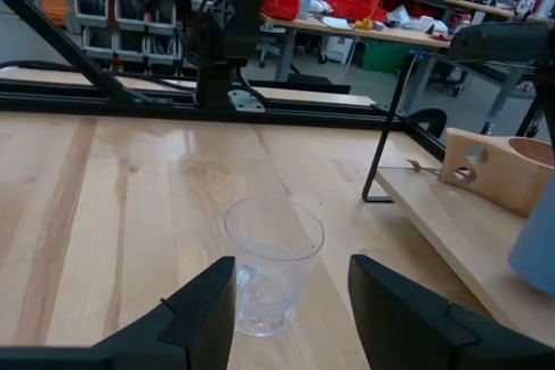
Question: Tell me: right or left, which way does the wooden board @ <468, 228> have to move to be centred across the width of the photo?
Answer: left

Question: i'm wondering: would 5 inches forward take the fingertips past the wooden board @ <468, 228>? Reply YES or NO.
Answer: NO

